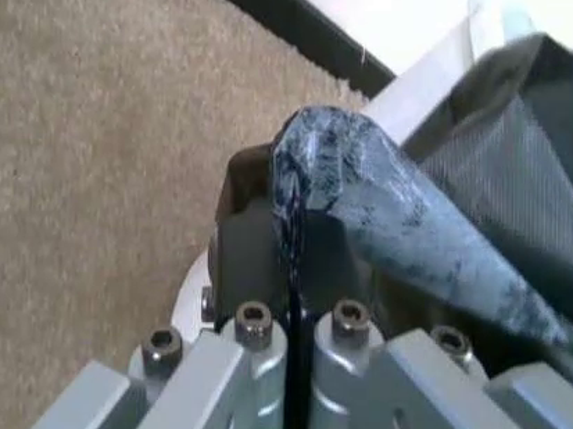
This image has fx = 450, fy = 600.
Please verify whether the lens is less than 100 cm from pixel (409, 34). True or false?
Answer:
true
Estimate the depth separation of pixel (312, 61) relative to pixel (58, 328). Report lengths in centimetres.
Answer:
about 31.7 cm
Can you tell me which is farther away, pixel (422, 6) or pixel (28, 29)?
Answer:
pixel (422, 6)
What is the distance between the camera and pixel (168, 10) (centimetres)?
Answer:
about 44.0 cm
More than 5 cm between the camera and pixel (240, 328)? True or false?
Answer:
true
